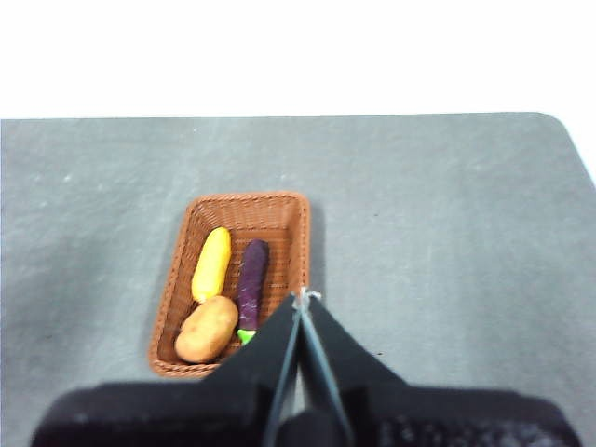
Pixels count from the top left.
Compared to the spot at pixel x=521, y=269, how much farther from the lens is the spot at pixel x=81, y=149 in cm? A rough figure will do. Just the number. 23
Camera distance of the spot at pixel x=283, y=425 in cm? A rough figure will do. Just the number. 9
what is distance of the spot at pixel x=449, y=370 to the camera
Answer in cm. A rough figure will do. Just the number. 53
Estimate, in the real 3D scene, the distance from the spot at pixel x=495, y=95 to the spot at pixel x=521, y=269. Answer in cm. A rough figure will do. Just the number. 36
What's the 3D distance the spot at pixel x=449, y=370 to the spot at pixel x=486, y=92 in cm? A rough figure will do. Just the number. 53
Find the distance between the spot at pixel x=486, y=92 and the camera. Answer in cm. A rough figure will do. Just the number. 80
